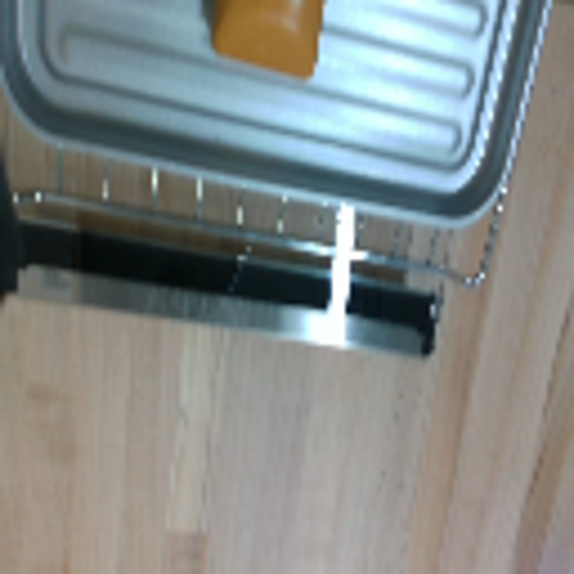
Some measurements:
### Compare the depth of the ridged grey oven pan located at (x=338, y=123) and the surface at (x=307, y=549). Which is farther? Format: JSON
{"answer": "surface at (x=307, y=549)"}

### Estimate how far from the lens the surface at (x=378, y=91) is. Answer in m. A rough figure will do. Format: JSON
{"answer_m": 0.33}

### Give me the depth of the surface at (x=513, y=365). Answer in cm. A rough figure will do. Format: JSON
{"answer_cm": 44}

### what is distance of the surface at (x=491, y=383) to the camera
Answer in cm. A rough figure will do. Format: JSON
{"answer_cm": 44}

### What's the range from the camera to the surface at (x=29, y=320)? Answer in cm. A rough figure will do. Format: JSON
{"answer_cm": 38}

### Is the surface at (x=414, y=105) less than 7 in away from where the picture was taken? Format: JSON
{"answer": false}

